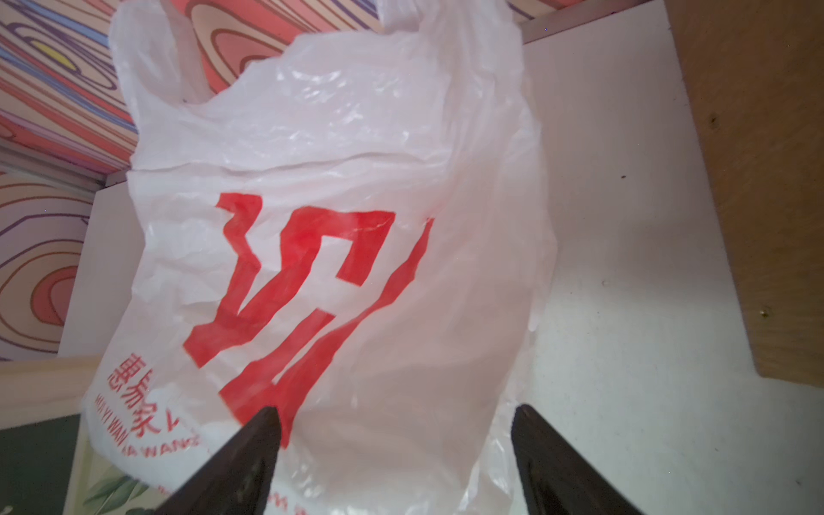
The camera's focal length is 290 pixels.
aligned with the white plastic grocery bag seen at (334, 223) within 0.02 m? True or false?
False
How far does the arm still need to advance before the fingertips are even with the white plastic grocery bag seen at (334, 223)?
14.4 cm
